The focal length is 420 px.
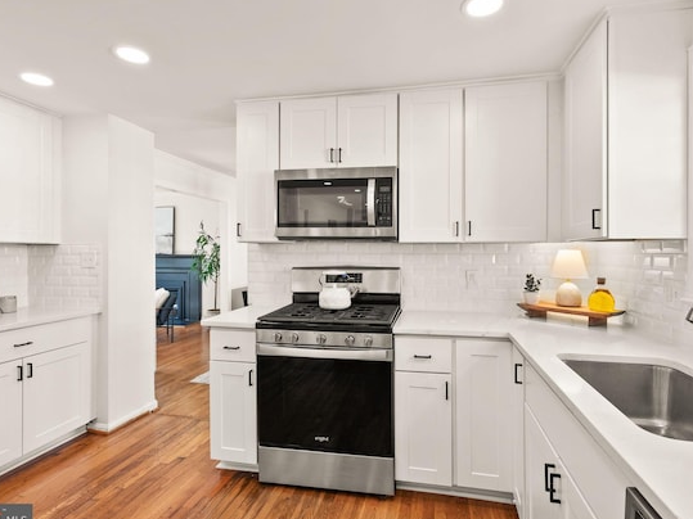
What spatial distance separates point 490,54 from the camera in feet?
7.14

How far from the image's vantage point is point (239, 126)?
2819 mm

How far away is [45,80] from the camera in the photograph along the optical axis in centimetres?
252

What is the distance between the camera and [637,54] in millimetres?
1761

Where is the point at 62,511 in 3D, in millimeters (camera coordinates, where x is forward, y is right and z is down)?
(2151, -1433, 1276)

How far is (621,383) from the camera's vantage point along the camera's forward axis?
1595 mm

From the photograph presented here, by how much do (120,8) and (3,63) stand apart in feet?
3.44

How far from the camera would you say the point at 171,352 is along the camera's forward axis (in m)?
5.26

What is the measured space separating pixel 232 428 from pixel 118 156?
7.14 ft

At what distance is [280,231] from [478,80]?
1.51 meters

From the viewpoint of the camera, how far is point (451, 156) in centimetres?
253

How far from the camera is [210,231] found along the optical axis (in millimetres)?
7240

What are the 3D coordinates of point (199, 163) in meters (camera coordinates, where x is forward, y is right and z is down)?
(5.02, -1.74, -1.14)

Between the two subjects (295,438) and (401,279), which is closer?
(295,438)

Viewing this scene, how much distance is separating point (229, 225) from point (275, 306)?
3494 mm

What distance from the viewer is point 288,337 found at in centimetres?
229

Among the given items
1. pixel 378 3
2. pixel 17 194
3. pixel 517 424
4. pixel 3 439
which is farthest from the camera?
pixel 17 194

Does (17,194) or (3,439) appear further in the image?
(17,194)

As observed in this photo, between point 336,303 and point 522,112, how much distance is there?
159 centimetres

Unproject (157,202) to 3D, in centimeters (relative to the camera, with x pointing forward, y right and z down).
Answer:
(731, -326, -99)

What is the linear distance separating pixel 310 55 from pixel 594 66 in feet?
4.50

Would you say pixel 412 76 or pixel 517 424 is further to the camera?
pixel 412 76

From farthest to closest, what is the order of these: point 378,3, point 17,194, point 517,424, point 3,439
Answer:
1. point 17,194
2. point 3,439
3. point 517,424
4. point 378,3
